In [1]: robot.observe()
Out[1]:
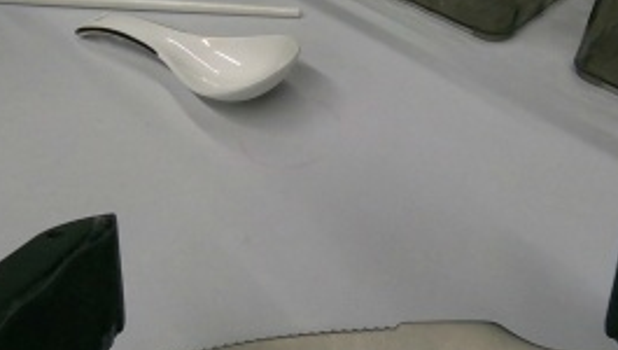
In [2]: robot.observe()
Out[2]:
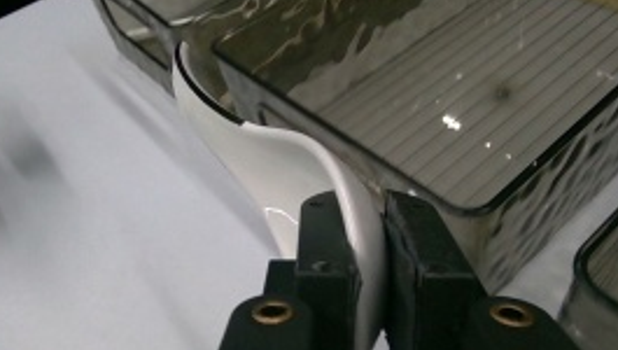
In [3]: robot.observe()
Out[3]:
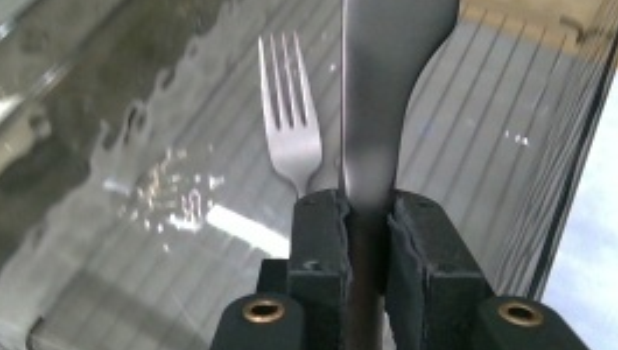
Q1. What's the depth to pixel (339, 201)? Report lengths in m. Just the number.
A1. 0.098

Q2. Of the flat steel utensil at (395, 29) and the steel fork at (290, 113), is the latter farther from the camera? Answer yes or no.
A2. Yes.

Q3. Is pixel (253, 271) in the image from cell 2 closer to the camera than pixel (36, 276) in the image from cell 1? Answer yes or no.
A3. No.

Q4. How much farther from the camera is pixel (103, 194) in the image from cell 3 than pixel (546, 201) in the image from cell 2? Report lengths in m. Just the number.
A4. 0.034

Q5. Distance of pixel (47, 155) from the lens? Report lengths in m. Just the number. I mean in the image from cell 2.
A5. 0.331

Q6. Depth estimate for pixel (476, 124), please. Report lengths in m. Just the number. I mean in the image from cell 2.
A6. 0.277

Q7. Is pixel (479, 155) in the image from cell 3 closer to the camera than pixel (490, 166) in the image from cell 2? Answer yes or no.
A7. Yes.

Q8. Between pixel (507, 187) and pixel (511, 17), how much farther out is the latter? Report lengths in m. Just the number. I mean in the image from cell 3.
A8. 0.046

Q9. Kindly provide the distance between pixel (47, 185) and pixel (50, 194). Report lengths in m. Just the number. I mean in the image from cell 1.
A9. 0.005

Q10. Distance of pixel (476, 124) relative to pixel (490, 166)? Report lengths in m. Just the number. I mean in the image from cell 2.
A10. 0.032

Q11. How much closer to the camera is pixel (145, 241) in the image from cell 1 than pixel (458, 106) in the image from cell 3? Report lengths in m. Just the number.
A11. 0.064

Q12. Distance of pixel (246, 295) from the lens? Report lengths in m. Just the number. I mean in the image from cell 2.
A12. 0.234

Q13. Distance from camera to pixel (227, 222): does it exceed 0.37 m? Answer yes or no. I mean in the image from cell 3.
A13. No.

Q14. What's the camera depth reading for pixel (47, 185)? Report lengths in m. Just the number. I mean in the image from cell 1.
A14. 0.193

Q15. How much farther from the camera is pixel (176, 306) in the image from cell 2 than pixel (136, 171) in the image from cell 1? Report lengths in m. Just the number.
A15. 0.044

